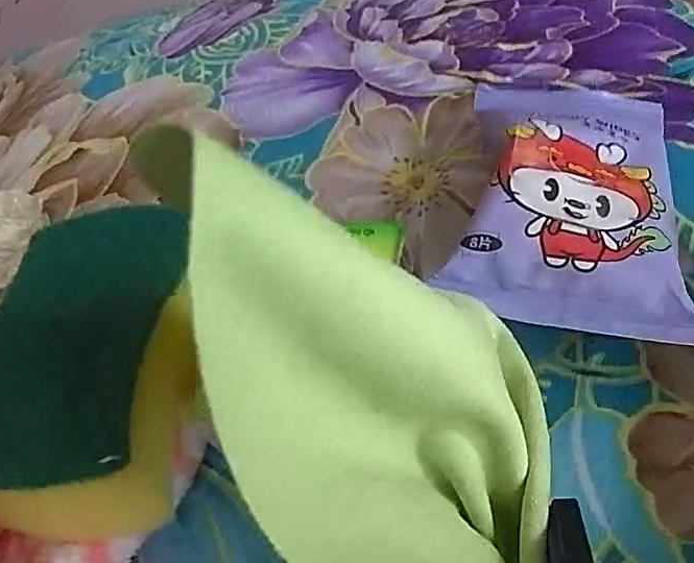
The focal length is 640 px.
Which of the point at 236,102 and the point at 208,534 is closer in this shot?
the point at 208,534

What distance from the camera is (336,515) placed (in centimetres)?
9.2

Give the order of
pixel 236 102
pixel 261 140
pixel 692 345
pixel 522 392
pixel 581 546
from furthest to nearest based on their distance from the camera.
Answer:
pixel 236 102, pixel 261 140, pixel 692 345, pixel 522 392, pixel 581 546

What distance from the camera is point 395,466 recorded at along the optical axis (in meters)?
0.103

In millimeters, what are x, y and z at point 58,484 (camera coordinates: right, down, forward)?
(-63, 40, 123)

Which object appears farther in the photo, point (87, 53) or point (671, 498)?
point (87, 53)

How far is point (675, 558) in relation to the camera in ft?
0.376

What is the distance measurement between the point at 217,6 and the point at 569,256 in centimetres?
30.5

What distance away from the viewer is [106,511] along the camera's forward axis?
0.130m

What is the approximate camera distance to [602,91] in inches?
8.13

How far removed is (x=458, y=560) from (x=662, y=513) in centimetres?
6.0

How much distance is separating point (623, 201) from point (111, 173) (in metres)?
0.221

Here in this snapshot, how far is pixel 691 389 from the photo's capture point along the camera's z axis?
135 mm

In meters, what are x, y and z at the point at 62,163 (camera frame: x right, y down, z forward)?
(-0.148, -0.062, 0.303)

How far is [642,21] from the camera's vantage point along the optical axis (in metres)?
0.226

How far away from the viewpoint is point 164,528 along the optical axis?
163 mm

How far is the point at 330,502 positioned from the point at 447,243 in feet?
0.358

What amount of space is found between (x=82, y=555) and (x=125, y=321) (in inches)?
2.25

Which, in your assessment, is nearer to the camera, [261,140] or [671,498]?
[671,498]

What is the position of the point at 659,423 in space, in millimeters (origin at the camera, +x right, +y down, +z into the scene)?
(72, 33, 133)

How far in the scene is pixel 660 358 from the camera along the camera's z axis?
14.3 cm

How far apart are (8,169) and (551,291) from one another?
0.305 metres

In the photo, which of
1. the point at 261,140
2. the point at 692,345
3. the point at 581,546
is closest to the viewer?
the point at 581,546
